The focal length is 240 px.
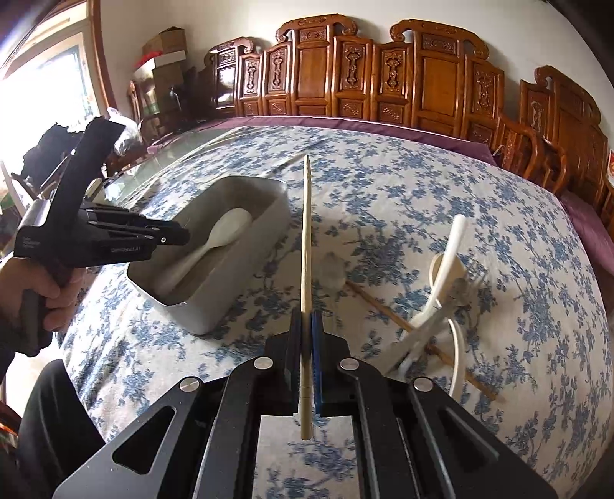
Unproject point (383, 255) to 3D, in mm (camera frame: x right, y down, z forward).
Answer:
(91, -4, 266)

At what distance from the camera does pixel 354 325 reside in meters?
0.211

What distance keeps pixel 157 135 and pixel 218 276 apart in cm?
179.6

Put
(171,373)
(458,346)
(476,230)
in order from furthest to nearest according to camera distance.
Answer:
(476,230), (171,373), (458,346)

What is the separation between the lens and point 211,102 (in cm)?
146.9

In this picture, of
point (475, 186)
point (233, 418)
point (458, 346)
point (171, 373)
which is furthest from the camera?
point (475, 186)

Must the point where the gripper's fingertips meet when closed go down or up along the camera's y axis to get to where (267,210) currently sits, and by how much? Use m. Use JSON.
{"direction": "up", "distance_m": 0.090}

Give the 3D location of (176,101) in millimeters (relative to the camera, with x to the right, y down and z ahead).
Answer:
(-963, -1178, 1280)

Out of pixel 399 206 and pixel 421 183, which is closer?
pixel 399 206

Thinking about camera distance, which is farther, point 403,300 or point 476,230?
point 476,230

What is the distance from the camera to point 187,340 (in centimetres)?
21.0

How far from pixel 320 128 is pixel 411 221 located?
18.65 inches

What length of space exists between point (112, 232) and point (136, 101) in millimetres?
2016

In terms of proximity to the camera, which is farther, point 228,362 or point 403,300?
point 403,300

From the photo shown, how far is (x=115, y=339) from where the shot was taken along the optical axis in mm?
207

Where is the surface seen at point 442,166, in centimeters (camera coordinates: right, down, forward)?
(29.7, -20.1, 42.4)

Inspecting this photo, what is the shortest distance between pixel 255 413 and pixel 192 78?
7.469ft

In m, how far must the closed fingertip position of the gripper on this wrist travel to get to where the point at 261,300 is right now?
0.120

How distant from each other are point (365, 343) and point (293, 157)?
0.415 m

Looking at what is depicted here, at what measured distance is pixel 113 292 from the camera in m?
0.260

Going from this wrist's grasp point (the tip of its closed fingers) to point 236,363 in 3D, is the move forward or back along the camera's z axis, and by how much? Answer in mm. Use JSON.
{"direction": "forward", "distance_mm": 63}

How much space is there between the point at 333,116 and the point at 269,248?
1183 mm

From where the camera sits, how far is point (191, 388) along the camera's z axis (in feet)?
0.207

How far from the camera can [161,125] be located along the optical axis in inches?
52.25

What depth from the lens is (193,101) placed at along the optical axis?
1440 mm

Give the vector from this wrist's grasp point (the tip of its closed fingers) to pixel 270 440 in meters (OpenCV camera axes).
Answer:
(-0.028, 0.105, 0.015)

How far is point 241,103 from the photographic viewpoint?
1368mm
